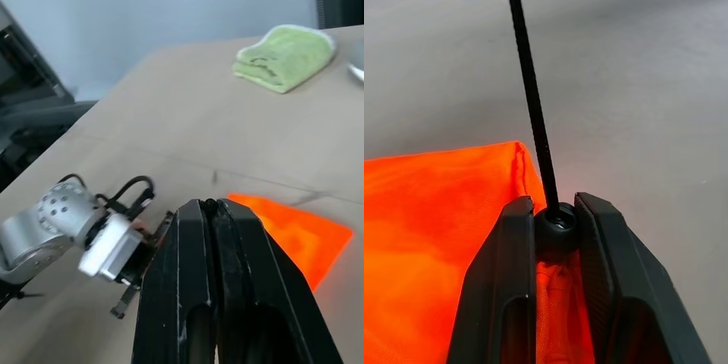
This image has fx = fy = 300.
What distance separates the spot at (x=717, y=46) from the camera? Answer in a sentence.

Along the camera's viewing axis, the spot at (x=717, y=46) is 19 centimetres out.

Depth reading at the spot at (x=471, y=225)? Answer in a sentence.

The spot at (x=471, y=225) sits 12 centimetres from the camera.

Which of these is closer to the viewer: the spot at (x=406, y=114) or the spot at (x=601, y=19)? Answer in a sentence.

From the camera's viewpoint, the closer of the spot at (x=406, y=114) and the spot at (x=601, y=19) is the spot at (x=406, y=114).

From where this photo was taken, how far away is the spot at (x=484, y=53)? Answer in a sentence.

The distance from the camera to the spot at (x=484, y=53) is 21 centimetres.

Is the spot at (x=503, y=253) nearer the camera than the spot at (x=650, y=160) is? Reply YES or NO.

YES

